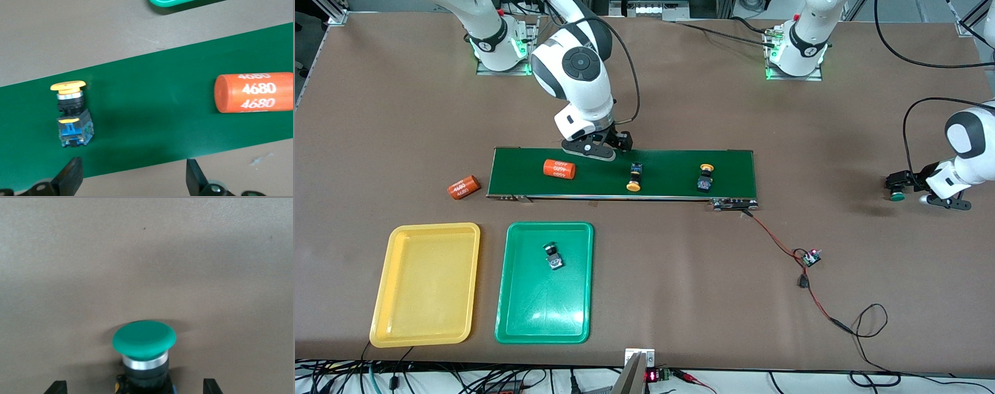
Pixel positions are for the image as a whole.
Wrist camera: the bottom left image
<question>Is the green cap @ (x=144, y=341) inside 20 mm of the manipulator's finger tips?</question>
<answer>no</answer>
